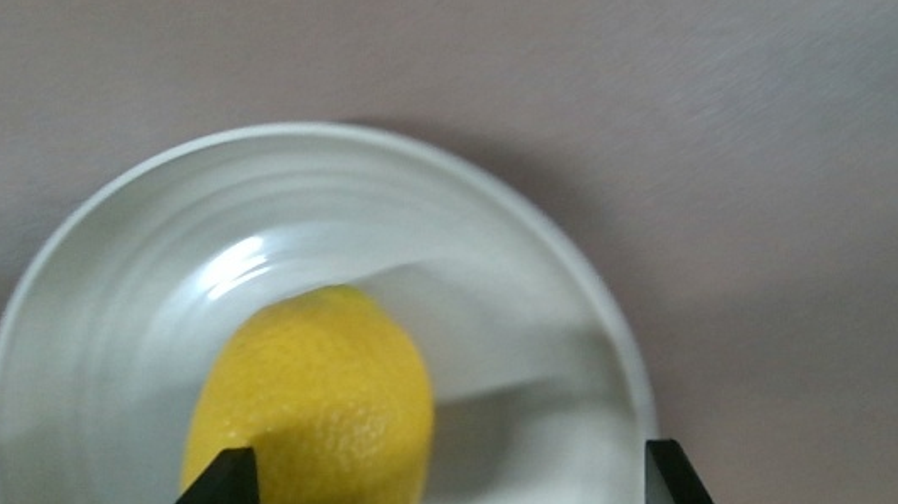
### How far must I push the gripper forward so the fingertips line up with the pale beige plate near (511, 296)? Measure in centimeters.
3.4 cm

### where's the lemon near (317, 430) from the tool tip, lateral vertical and depth
Measure in centimeters.
Left by 3.3 cm, up by 0.8 cm, back by 0.5 cm

### you need to point at the pale beige plate near (511, 296) - up or down in your camera picture?
Up

### Quick one: lateral offset from the jaws to the pale beige plate near (511, 296)? Measure in centimeters.
Right by 1.5 cm

